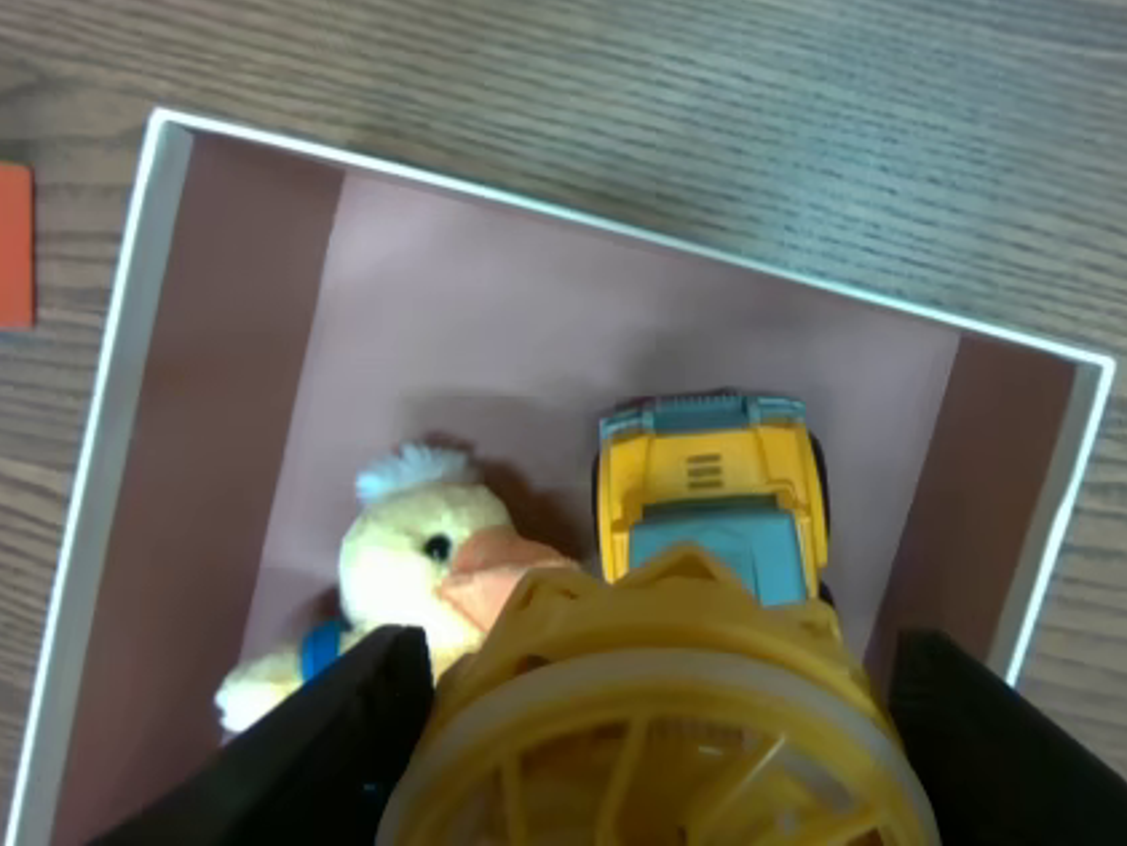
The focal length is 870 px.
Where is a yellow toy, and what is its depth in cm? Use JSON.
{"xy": [437, 555], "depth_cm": 22.1}
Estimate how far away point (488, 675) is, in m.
0.08
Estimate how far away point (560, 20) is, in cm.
25.2
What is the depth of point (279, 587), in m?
0.27
